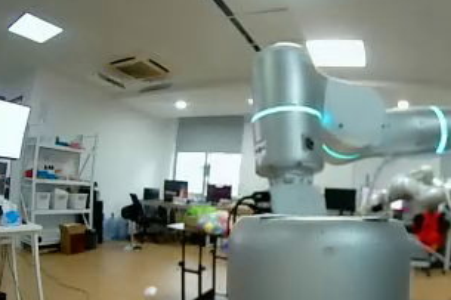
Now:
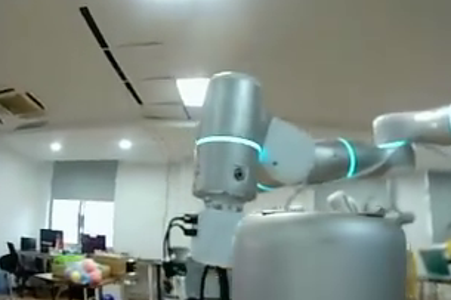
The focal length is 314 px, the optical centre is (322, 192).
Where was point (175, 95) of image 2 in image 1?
[304, 56]
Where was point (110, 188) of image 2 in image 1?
[237, 141]
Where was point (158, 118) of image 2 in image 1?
hidden
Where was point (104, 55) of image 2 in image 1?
[230, 22]
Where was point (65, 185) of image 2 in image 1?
[191, 139]
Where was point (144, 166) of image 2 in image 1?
hidden
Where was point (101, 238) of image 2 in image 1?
[227, 188]
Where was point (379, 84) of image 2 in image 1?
out of view
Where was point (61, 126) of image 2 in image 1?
[186, 87]
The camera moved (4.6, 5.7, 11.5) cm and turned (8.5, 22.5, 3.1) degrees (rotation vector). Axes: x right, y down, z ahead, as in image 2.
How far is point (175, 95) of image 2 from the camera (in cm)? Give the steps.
Same point in image 1: (304, 56)
Lens distortion: too large to triangulate
Depth by eye ≈ 309.4 cm
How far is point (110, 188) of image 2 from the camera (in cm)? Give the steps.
Same point in image 1: (237, 141)
Lens distortion: too large to triangulate
Depth by eye ≈ 426.5 cm
